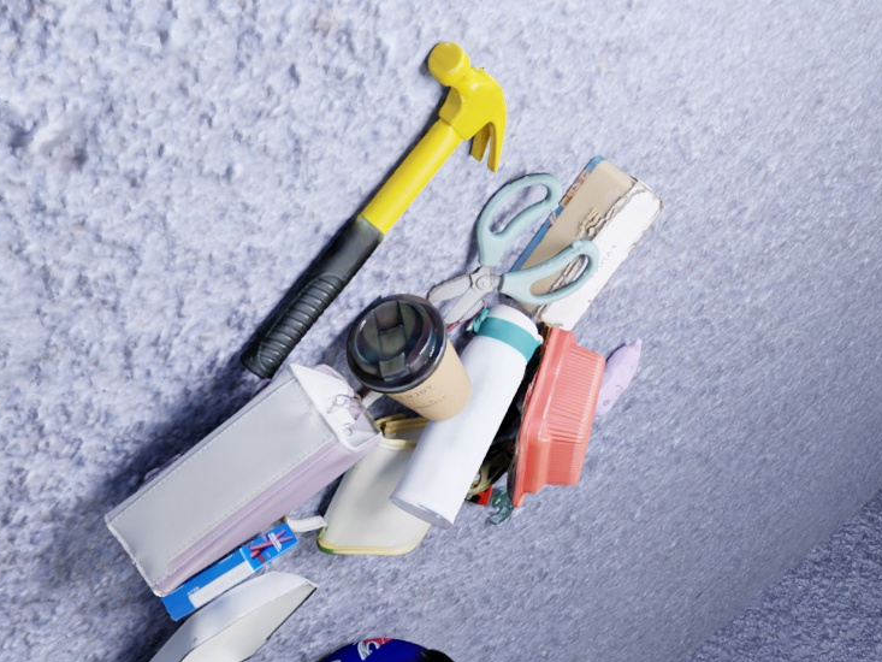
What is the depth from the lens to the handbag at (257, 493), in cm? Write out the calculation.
Edges: (134, 567), (354, 389)
Real size across the line of sight ≈ 23.2 cm
Apparent size = √((354 − 134)² + (567 − 389)²) = 283 px
Focal length ≈ 1100 px
Depth = focal length × real size / apparent size = 1100 × 23.2 / 283 = 90.2 cm
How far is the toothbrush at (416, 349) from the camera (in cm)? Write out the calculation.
Edges: (419, 296), (419, 415)
Real size across the line of sight ≈ 11.5 cm
Apparent size = 415 − 296 = 119 px
Depth = focal length × real size / apparent size = 1100 × 11.5 / 119 = 106.3 cm
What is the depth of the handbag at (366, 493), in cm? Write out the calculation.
Edges: (379, 418), (379, 556)
Real size across the line of sight ≈ 14.3 cm
Apparent size = 556 − 418 = 138 px
Depth = focal length × real size / apparent size = 1100 × 14.3 / 138 = 114.0 cm
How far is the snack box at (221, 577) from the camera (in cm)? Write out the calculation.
Edges: (166, 612), (293, 531)
Real size across the line of sight ≈ 13.8 cm
Apparent size = √((293 − 166)² + (612 − 531)²) = 151 px
Depth = focal length × real size / apparent size = 1100 × 13.8 / 151 = 100.5 cm
